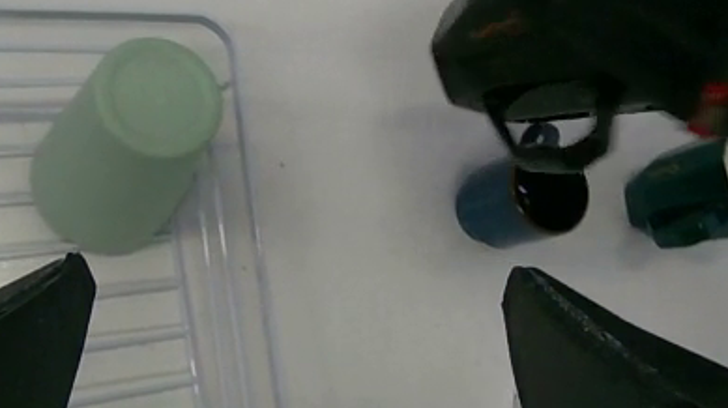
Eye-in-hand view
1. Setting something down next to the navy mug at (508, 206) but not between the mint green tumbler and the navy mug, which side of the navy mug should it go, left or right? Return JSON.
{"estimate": "right"}
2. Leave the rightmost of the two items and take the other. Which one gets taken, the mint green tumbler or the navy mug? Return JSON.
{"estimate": "the mint green tumbler"}
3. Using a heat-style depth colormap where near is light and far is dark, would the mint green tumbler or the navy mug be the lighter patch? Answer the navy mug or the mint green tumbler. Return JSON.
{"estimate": "the mint green tumbler"}
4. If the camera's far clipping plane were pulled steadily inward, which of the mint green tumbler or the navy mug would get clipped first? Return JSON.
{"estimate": "the navy mug"}
